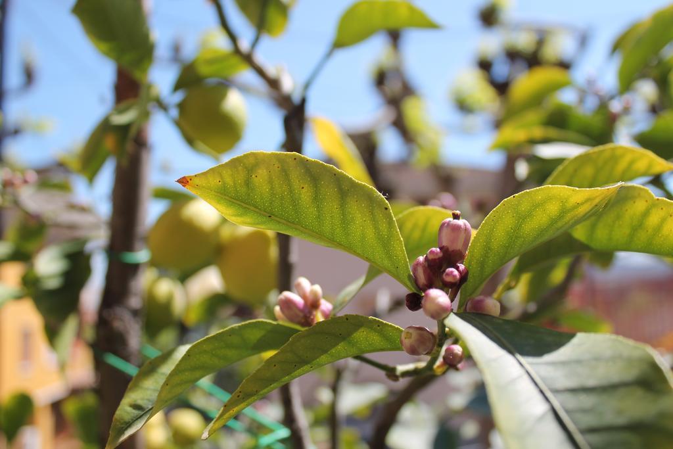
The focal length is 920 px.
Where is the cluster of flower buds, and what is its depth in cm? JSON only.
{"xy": [303, 304], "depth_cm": 37.7}
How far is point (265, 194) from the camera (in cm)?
33.8
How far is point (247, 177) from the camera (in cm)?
33.5
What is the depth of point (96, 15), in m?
0.514
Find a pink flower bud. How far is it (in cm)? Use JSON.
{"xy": [454, 237], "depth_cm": 34.5}
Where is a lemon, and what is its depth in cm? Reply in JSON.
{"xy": [185, 236], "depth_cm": 57.0}
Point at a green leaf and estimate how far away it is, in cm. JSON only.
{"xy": [305, 206], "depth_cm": 34.1}
